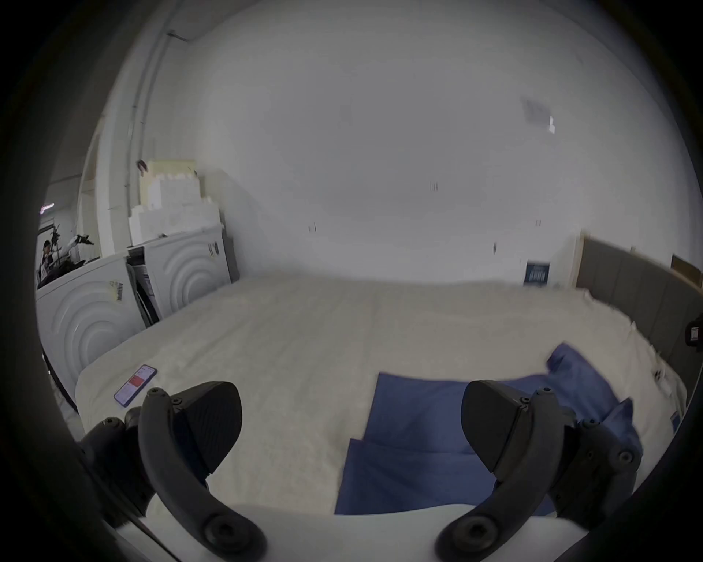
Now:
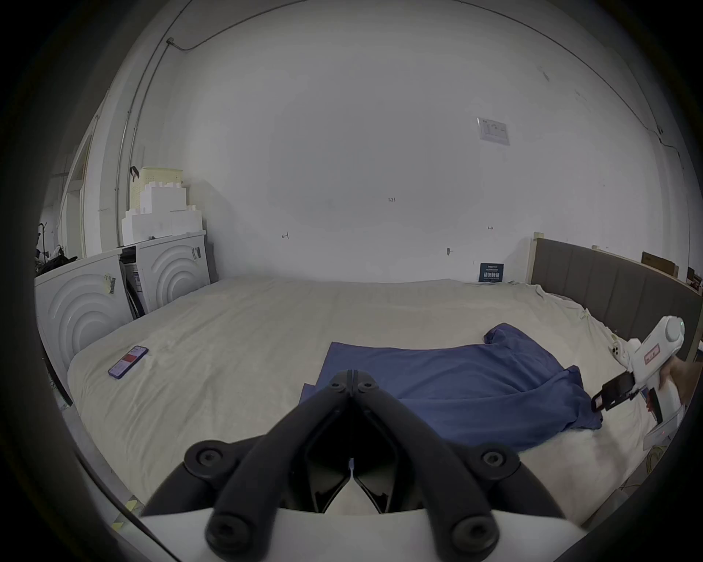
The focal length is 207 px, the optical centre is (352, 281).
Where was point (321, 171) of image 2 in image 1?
[352, 155]
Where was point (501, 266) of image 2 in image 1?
[547, 266]
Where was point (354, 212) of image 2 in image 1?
[391, 202]
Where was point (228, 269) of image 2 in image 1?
[250, 266]
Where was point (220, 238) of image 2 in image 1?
[240, 231]
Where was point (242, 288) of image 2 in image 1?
[265, 289]
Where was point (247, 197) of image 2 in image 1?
[268, 186]
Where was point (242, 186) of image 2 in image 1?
[262, 175]
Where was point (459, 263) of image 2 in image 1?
[504, 262]
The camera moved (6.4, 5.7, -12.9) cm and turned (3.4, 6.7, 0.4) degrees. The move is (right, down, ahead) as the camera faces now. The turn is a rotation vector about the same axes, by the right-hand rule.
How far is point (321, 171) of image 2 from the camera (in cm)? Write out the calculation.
In image 1: (352, 155)
Lens distortion: too large to triangulate
Depth by eye ~ 106.9 cm
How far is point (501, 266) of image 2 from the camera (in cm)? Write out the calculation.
In image 1: (547, 266)
Lens distortion: too large to triangulate
Depth by eye ~ 106.8 cm
